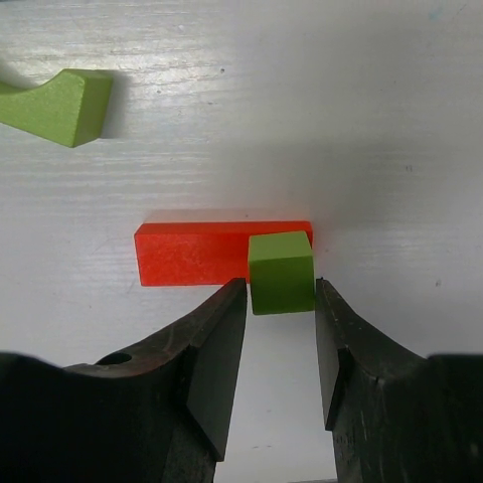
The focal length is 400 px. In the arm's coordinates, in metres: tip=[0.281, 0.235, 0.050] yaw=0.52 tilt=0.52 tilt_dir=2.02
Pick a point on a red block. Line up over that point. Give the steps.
Red block: pixel (177, 254)
Going straight down, the gripper lands at: (279, 287)
Gap right in the picture ~ -0.044 m
Gap up in the picture ~ 0.004 m
Picture right, in the arm's axes = (cos(yaw), sin(yaw)) = (cos(0.52), sin(0.52)) = (0.868, 0.497)
Picture up, in the arm's axes = (-sin(yaw), cos(yaw)) = (-0.497, 0.868)
Move = gap right * picture right + gap up * picture up = -0.044 * (0.868, 0.497) + 0.004 * (-0.497, 0.868) = (-0.040, -0.018) m
New position = tip + move = (0.281, 0.235) + (-0.040, -0.018) = (0.241, 0.217) m
Length of the move = sqrt((-0.040)**2 + (-0.018)**2) = 0.044 m
Lined up to begin with (within 0.02 m)? 0.044 >= 0.02, so no
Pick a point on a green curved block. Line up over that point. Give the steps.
Green curved block: pixel (62, 111)
Going straight down, the gripper lands at: (279, 287)
Gap right in the picture ~ -0.073 m
Gap up in the picture ~ 0.064 m
Picture right, in the arm's axes = (cos(yaw), sin(yaw)) = (cos(0.52), sin(0.52)) = (0.868, 0.497)
Picture up, in the arm's axes = (-sin(yaw), cos(yaw)) = (-0.497, 0.868)
Move = gap right * picture right + gap up * picture up = -0.073 * (0.868, 0.497) + 0.064 * (-0.497, 0.868) = (-0.095, 0.019) m
New position = tip + move = (0.281, 0.235) + (-0.095, 0.019) = (0.186, 0.254) m
Length of the move = sqrt((-0.095)**2 + 0.019**2) = 0.097 m
Lined up to begin with (within 0.02 m)? 0.097 >= 0.02, so no
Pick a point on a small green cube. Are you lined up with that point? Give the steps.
Small green cube: pixel (280, 257)
Going straight down, the gripper lands at: (279, 287)
Gap right in the picture ~ 0.001 m
Gap up in the picture ~ 0.011 m
Picture right, in the arm's axes = (cos(yaw), sin(yaw)) = (cos(0.52), sin(0.52)) = (0.868, 0.497)
Picture up, in the arm's axes = (-sin(yaw), cos(yaw)) = (-0.497, 0.868)
Move = gap right * picture right + gap up * picture up = 0.001 * (0.868, 0.497) + 0.011 * (-0.497, 0.868) = (-0.005, 0.010) m
New position = tip + move = (0.281, 0.235) + (-0.005, 0.010) = (0.276, 0.245) m
Length of the move = sqrt((-0.005)**2 + 0.010**2) = 0.011 m
Lined up (within 0.02 m)? 0.011 < 0.02, so yes
